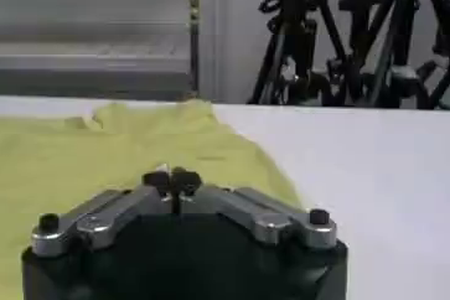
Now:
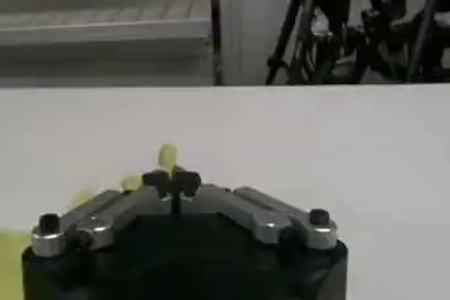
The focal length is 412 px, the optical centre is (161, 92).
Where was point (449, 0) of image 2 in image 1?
[404, 56]
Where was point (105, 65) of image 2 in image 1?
[96, 97]
